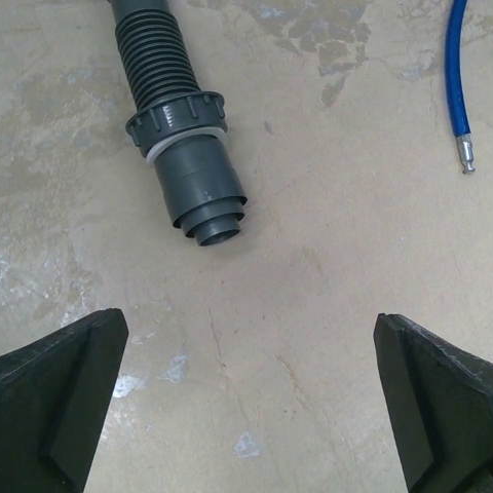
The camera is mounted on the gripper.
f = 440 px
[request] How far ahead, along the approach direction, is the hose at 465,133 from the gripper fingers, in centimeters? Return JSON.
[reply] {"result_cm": 24.0}
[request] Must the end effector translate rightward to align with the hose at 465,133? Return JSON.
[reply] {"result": true}
